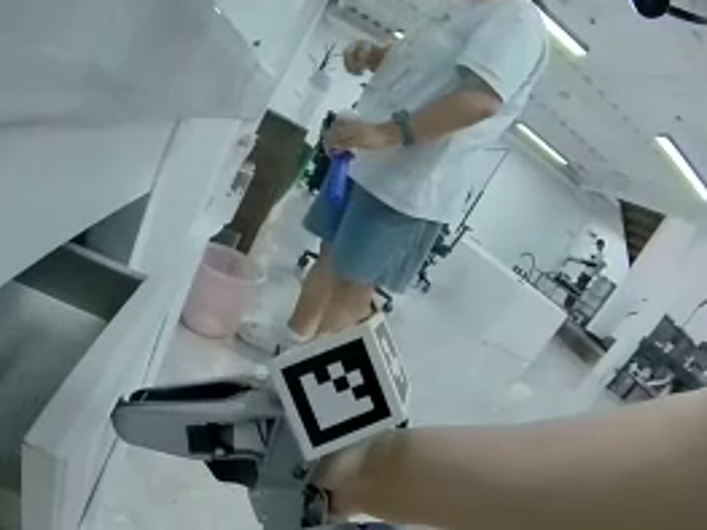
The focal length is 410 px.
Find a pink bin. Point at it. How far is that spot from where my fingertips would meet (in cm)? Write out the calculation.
Where the fingertips would meet: at (393, 515), depth ≈ 11.0 cm
Pink bin: at (229, 281), depth ≈ 126.5 cm
Forward = object depth − fingertip depth = 126.5 − 11.0 = 115.5 cm
Right of the fingertips ≈ -44.1 cm
Down from the fingertips ≈ -20.4 cm
Distance = √(forward² + right² + down²) = √(115.5² + (-44.1)² + (-20.4)²) = 125.3 cm
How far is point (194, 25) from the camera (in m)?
0.124
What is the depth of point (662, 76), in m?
2.881
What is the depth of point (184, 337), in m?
1.337
